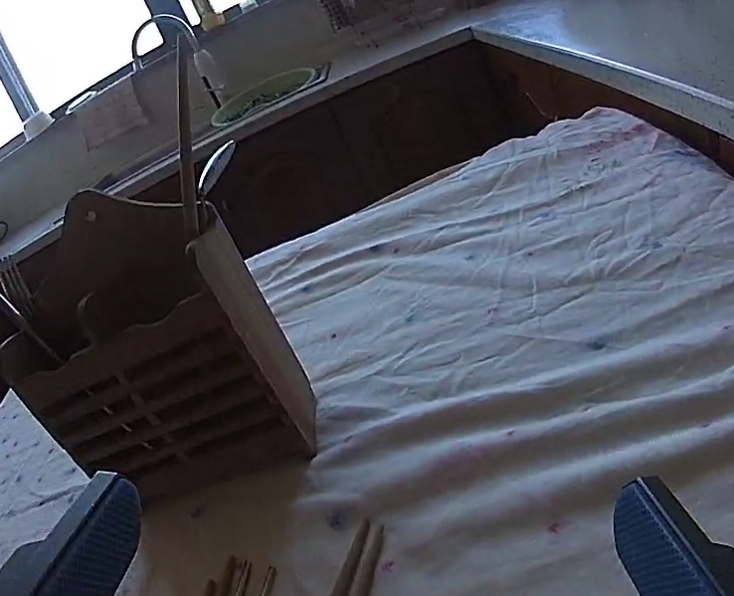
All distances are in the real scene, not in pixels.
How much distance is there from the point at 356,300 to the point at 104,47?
1887 mm

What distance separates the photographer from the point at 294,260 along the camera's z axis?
23.08 inches

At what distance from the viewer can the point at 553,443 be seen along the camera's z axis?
0.885ft

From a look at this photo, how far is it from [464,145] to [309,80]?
44.0cm

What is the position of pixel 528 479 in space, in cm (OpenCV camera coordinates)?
(7.2, 8.1, 25.9)

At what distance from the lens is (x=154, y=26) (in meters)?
1.745

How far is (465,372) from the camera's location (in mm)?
343

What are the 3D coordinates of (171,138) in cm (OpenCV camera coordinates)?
(-61.3, -50.0, 181.3)

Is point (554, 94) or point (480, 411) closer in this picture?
point (480, 411)

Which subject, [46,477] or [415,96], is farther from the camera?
[415,96]

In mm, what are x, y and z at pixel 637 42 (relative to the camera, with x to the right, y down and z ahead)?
(305, -291, 605)

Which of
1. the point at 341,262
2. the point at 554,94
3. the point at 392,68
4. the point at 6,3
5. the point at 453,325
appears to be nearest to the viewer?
the point at 453,325

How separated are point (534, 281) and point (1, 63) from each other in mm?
2226

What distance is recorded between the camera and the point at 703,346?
0.271 meters

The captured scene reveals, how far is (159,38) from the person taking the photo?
5.739 feet

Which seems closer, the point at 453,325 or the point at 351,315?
the point at 453,325

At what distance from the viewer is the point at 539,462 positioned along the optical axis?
10.41 inches

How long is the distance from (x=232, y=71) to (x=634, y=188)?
5.080 ft

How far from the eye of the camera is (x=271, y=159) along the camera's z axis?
4.436 ft

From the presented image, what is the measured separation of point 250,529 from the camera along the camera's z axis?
0.307m

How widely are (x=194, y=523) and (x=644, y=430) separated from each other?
248 millimetres

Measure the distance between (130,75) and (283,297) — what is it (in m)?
1.555

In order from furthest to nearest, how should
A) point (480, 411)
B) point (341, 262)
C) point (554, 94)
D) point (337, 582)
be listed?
point (554, 94)
point (341, 262)
point (480, 411)
point (337, 582)
